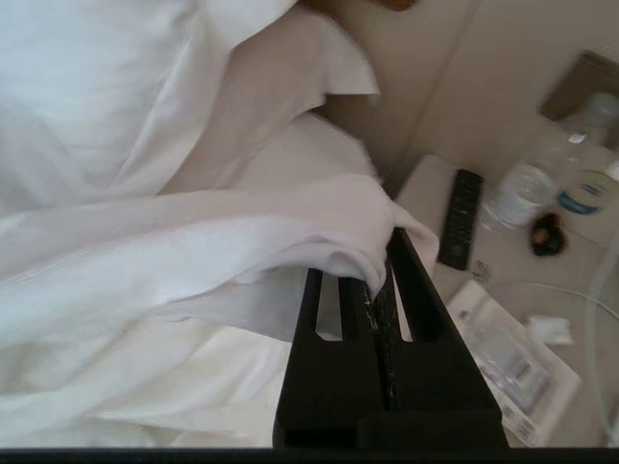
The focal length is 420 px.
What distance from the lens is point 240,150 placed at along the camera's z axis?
1.574ft

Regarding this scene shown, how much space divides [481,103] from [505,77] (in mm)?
51

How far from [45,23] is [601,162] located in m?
0.615

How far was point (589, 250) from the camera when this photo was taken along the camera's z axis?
61.5 centimetres

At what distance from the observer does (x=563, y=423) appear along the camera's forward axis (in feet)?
1.552

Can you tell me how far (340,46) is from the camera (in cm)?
56.1

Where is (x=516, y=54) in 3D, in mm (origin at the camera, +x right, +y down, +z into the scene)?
(248, -214, 482)

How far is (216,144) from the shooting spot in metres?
0.452

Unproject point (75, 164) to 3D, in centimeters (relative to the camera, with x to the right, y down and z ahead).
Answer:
(-20.9, -6.1, 37.9)

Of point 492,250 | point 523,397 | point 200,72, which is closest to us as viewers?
point 200,72

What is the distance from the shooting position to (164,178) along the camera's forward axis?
1.295ft

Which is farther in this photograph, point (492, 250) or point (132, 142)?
point (492, 250)

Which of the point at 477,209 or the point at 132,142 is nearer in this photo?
the point at 132,142

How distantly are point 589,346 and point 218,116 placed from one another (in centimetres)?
55.4

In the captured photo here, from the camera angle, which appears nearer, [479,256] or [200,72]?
[200,72]

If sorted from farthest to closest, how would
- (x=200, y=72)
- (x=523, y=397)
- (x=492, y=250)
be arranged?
(x=492, y=250)
(x=523, y=397)
(x=200, y=72)

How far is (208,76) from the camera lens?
37.8 cm

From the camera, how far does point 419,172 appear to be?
0.645 m

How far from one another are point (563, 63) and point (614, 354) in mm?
387

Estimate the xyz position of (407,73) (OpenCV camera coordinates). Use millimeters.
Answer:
(139, -225, 579)

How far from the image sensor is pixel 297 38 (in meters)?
0.511

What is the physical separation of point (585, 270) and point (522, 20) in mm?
372

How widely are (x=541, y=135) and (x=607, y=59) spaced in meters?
0.122
